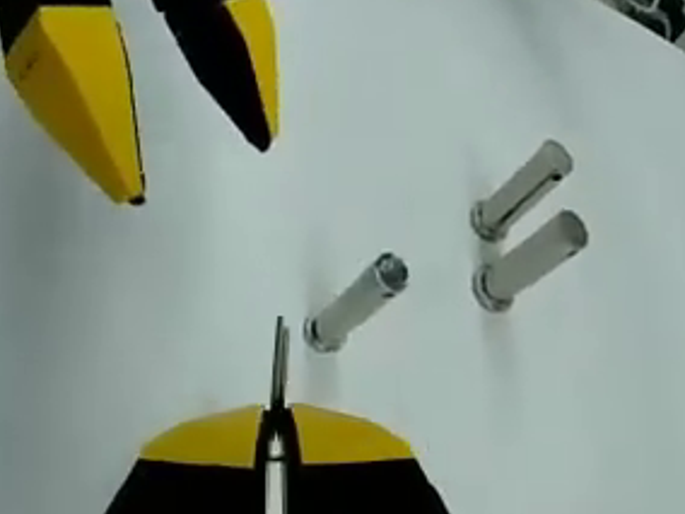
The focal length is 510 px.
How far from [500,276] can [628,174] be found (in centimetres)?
22.5

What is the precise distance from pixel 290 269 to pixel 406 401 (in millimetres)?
79

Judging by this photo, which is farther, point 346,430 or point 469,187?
point 469,187

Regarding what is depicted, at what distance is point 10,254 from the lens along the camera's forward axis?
0.176m

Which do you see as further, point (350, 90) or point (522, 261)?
point (350, 90)

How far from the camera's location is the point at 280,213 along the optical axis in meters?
0.236

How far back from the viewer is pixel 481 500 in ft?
0.691

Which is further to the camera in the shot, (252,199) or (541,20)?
(541,20)

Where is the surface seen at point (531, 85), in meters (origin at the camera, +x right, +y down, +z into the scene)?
(0.159, -0.131, 0.380)

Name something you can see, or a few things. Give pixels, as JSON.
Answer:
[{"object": "thin cotter pin", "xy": [280, 360]}]

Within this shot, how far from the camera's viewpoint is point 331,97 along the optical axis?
0.284 m

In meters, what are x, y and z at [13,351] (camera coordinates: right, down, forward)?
(-0.121, 0.040, 0.162)

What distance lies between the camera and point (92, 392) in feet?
0.556

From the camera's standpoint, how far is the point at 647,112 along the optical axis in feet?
1.521

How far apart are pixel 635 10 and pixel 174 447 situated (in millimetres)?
2795

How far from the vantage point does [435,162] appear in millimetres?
291

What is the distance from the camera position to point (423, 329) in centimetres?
23.8

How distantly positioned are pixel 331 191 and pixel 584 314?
17.2 cm
